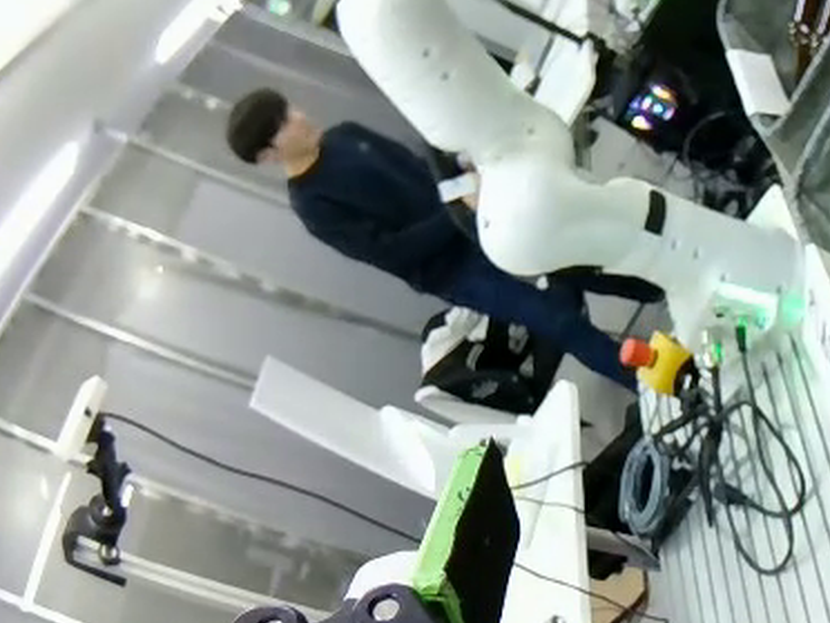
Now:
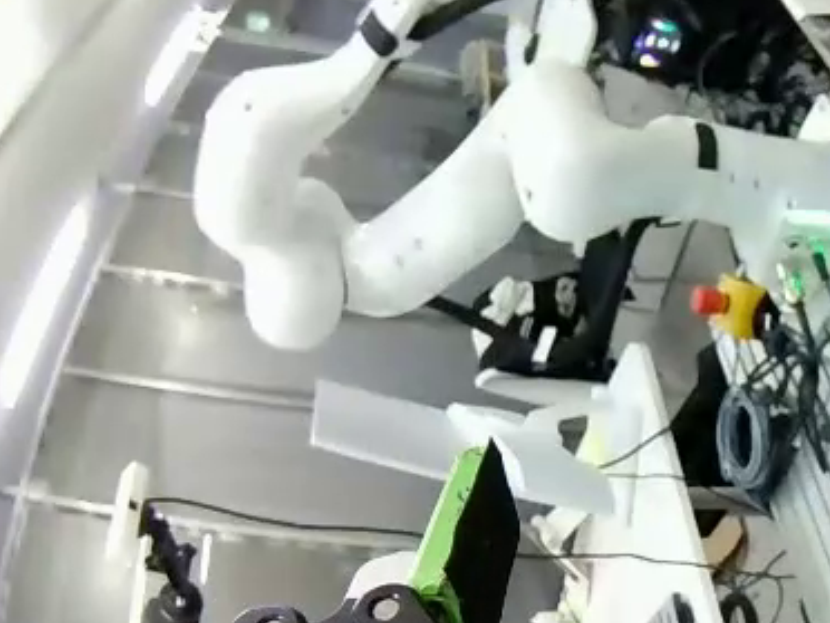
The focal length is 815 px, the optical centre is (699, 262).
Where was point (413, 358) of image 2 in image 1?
[359, 359]
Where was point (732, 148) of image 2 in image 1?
[679, 217]
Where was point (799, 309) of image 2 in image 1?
[715, 374]
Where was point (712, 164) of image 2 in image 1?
[658, 228]
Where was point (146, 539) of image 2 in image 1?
[91, 445]
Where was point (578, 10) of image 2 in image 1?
[580, 62]
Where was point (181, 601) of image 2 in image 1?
[108, 512]
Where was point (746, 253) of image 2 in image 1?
[677, 316]
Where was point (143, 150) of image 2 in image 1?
[144, 104]
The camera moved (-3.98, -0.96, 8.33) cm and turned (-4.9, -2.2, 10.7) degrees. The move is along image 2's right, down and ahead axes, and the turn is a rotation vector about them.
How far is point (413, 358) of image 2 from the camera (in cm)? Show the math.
In image 1: (359, 359)
Lens distortion: too large to triangulate
Estimated depth ≈ 383.6 cm
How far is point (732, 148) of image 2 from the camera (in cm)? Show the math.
In image 1: (679, 217)
Lens distortion: small
Corrected for the turn = (679, 217) rotated by (4.9, 2.2, -10.7) degrees = (696, 149)
Parallax in x = 696 - 732 = -36 px
Pixels from centre = 696 - 699 = -3 px
Depth = (focal length · move right - pixels from centre · move ahead) / parallax = (815 · (-3.98) - (-3) · 8.33) / (-36) = (-3243.7 - (-24.99)) / (-36) = -3218.71 / (-36) = 89.4 cm
